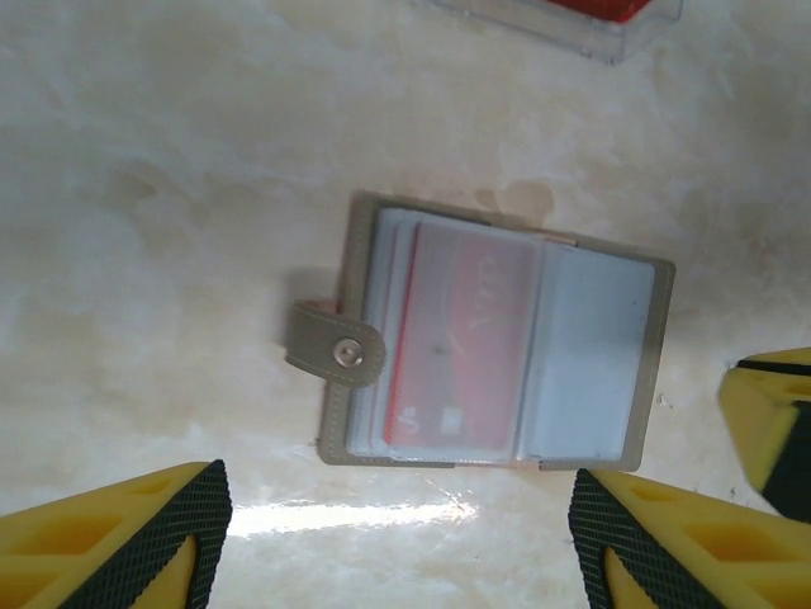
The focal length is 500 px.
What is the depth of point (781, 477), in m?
0.157
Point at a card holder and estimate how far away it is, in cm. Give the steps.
Pixel: (548, 387)
Opposite edges: (453, 465), (497, 214)
Span in the image = sqrt((497 - 453)^2 + (465 - 214)^2) = 255 px
Actual span: about 10.6 cm
Depth = focal length * actual span / span in the image = 500 * 10.6 / 255 = 20.8 cm
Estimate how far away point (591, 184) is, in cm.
22.9
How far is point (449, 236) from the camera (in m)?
0.196
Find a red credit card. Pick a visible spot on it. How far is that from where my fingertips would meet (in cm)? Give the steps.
Where the fingertips would meet: at (401, 490), depth: about 9.4 cm
Red credit card: at (465, 330), depth: about 20.1 cm
Forward = object depth - fingertip depth = 20.1 - 9.4 = 10.7 cm
Right of the fingertips: about 2.7 cm
Down from the fingertips: about -2.6 cm
Distance = sqrt(forward^2 + right^2 + down^2) = sqrt(10.7^2 + 2.7^2 + (-2.6)^2) = 11.3 cm
